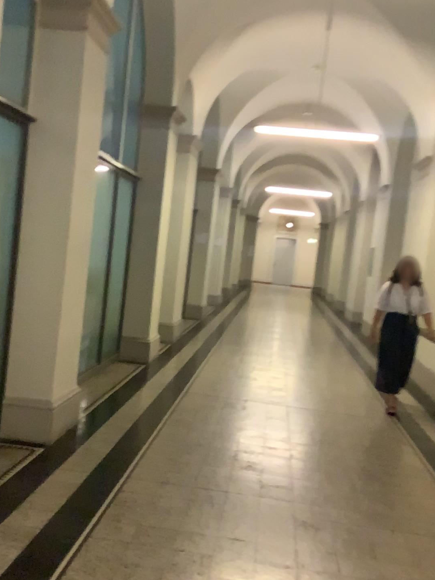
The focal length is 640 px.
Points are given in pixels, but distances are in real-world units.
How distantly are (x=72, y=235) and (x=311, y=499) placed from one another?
232 centimetres

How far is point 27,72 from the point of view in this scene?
4.28 metres

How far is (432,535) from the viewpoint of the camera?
348cm

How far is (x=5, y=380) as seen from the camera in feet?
14.5

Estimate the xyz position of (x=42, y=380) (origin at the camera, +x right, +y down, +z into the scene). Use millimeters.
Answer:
(-1211, 629, 4416)

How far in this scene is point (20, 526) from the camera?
10.2ft

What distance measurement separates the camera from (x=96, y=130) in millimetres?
4736

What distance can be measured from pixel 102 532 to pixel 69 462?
93 cm

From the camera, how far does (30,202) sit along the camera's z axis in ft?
14.2

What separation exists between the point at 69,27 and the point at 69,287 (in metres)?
1.77

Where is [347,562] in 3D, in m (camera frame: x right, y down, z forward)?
(0.62, 1.30, 3.08)

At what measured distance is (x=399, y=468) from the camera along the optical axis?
450 cm

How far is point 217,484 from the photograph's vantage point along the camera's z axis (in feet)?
12.9

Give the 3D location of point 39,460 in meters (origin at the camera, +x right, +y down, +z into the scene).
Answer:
(-1.12, 1.07, 4.03)

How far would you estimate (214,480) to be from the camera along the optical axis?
13.1 feet
